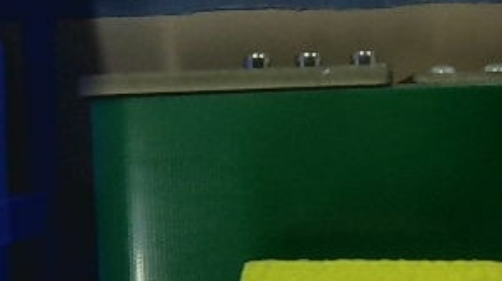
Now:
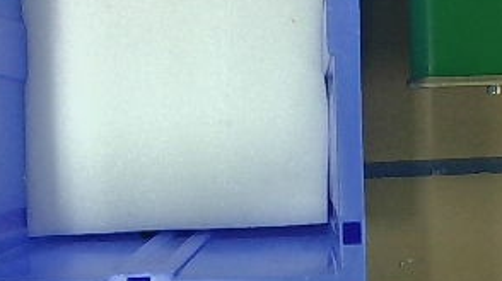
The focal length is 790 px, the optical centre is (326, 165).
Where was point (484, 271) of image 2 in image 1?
out of view
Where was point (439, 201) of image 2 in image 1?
out of view
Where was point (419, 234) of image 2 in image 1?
out of view
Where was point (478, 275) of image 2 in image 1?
out of view
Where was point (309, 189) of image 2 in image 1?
out of view
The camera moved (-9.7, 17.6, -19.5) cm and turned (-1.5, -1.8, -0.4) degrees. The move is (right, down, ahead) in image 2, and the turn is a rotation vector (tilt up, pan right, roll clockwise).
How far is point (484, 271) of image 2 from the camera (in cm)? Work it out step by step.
In image 1: out of view, so can't triangulate
Depth by eye ≈ 53.8 cm
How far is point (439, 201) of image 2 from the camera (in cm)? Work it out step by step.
In image 1: out of view, so can't triangulate
Depth by eye ≈ 53.4 cm
